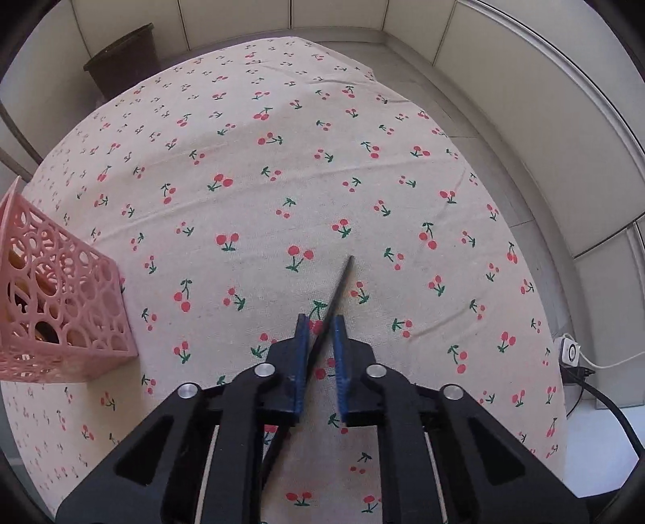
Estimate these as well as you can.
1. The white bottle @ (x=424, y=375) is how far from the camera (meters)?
white bottle not visible
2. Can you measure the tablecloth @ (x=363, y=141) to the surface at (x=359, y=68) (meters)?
0.211m
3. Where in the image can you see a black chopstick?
(x=340, y=283)
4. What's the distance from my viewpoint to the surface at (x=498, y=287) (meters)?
0.137m
